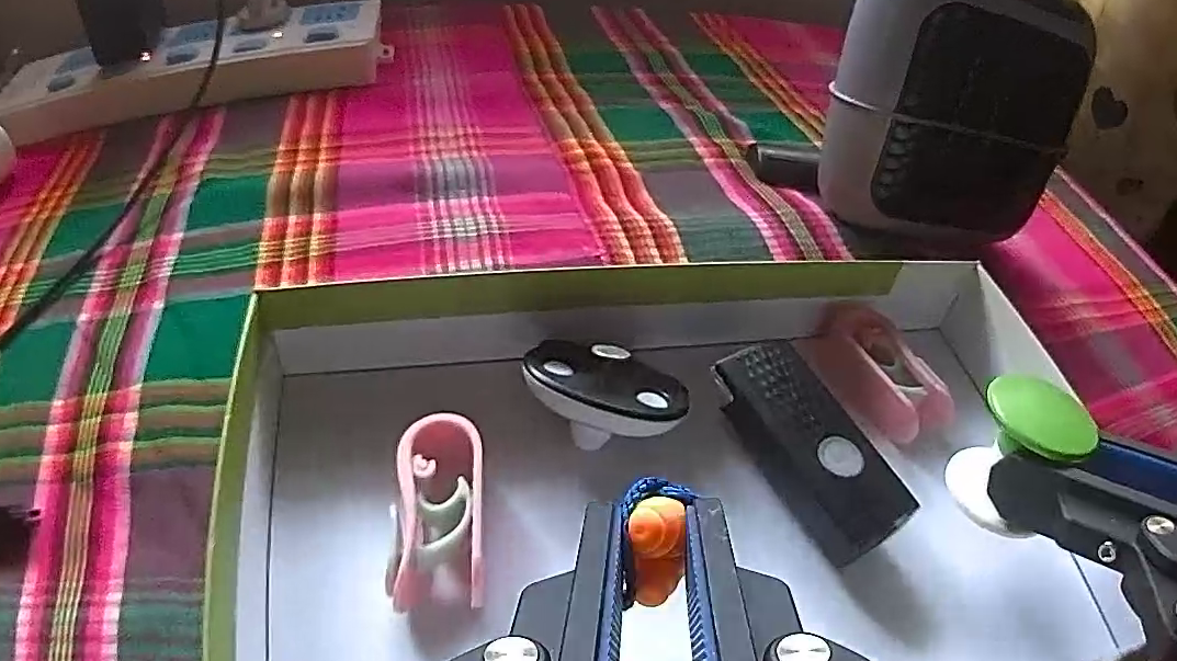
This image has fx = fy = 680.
[request] Imagine someone sliding the black remote near column 812, row 453 over to the pink clip near column 440, row 482. Right or left, in the image?
[reply] left
[request] Hey, quick question: would the black remote near column 812, row 453 be too wide for the gripper if the fingers open to 6 cm? (yes/no)
[reply] no
